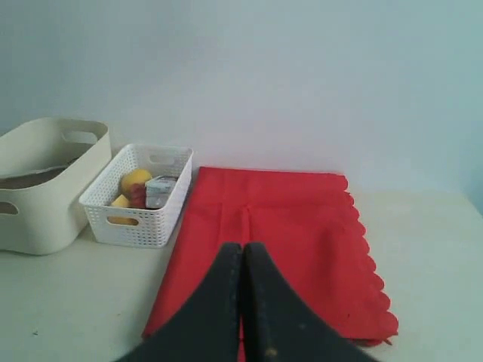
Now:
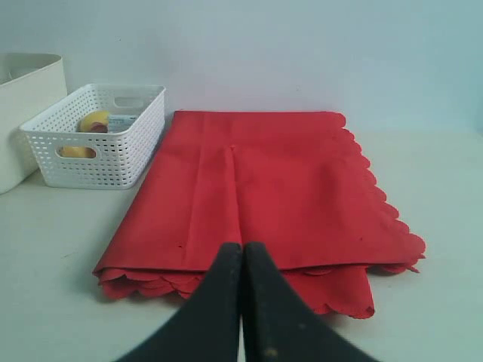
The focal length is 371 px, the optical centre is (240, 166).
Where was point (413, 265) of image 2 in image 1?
[388, 338]
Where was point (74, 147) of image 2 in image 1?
[121, 217]
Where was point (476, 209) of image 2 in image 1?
[449, 282]
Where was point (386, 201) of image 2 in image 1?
[375, 271]
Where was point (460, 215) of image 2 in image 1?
[435, 288]
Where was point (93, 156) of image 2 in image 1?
[136, 224]
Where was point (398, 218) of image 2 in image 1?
[382, 289]
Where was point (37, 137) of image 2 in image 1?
[92, 209]
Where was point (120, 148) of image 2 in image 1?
[158, 219]
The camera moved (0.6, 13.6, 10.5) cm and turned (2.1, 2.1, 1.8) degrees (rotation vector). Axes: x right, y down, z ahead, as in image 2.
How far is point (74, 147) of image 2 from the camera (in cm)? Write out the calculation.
Match in image 1: (121, 217)
Lens distortion: small
With the camera's turn undone = (121, 217) rotated by (-2.1, -2.1, -1.8) degrees = (107, 236)
Disparity in y = 236 - 147 = 89 px
Pixels from centre = 236 - 166 = 70 px
Depth = (focal length * move down - pixels from centre * move ahead) / disparity = (371 * 13.6 - 70 * 10.5) / 89 = (5045.6 - 735) / 89 = 4310.6 / 89 = 48.4 cm
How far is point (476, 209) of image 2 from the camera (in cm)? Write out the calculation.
Match in image 1: (449, 282)
Lens distortion: small
With the camera's turn undone = (449, 282) rotated by (-2.1, -2.1, -1.8) degrees = (437, 288)
Disparity in y = 288 - 209 = 79 px
Pixels from centre = 288 - 166 = 122 px
Depth = (focal length * move down - pixels from centre * move ahead) / disparity = (371 * 13.6 - 122 * 10.5) / 79 = (5045.6 - 1281) / 79 = 3764.6 / 79 = 47.7 cm
